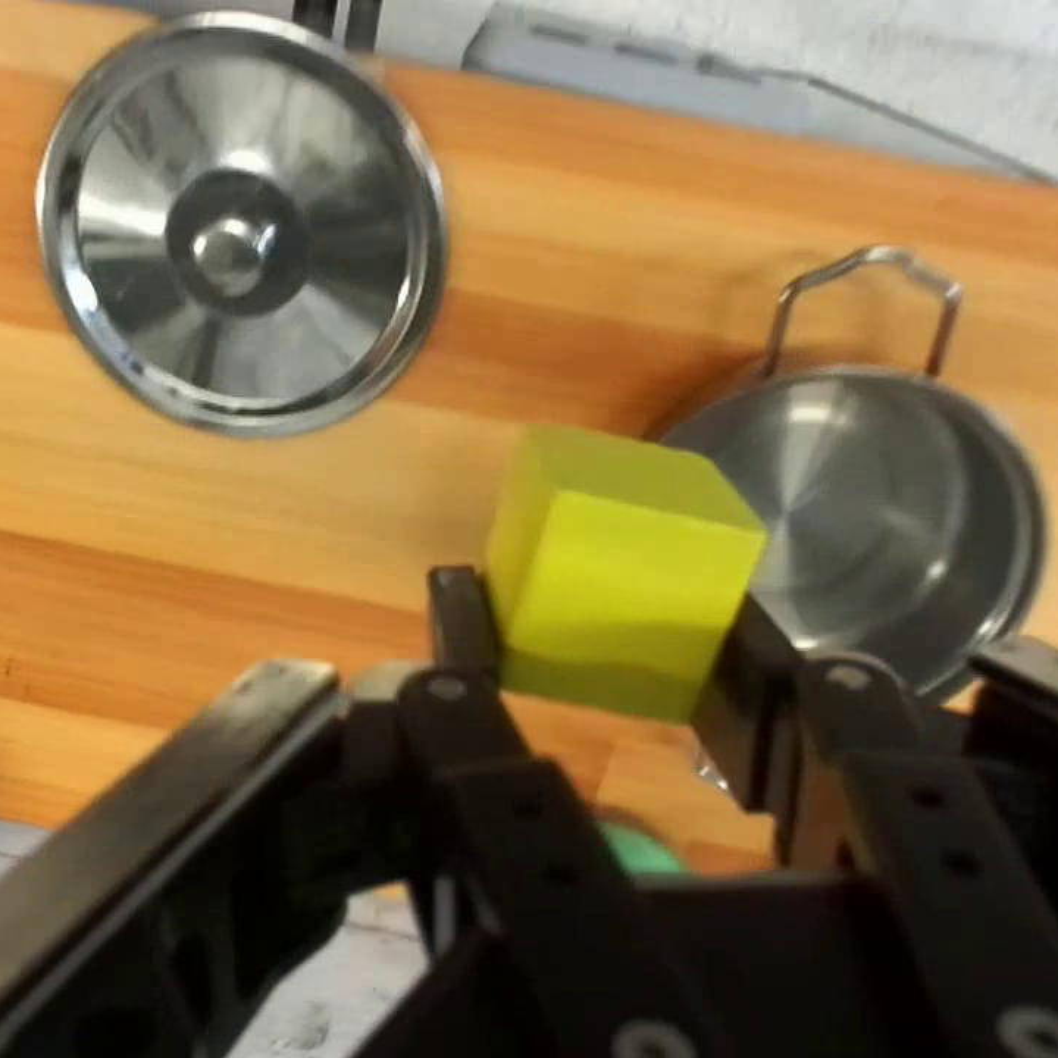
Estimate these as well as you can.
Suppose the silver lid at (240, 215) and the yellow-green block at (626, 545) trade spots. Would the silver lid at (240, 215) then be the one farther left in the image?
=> No
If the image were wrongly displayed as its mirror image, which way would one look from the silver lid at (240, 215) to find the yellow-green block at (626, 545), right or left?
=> Left
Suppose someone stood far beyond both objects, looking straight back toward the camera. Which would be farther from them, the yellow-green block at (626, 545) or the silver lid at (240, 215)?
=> The yellow-green block
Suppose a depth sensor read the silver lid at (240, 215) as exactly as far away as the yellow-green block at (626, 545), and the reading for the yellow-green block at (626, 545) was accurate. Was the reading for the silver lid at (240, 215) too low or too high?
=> Too low
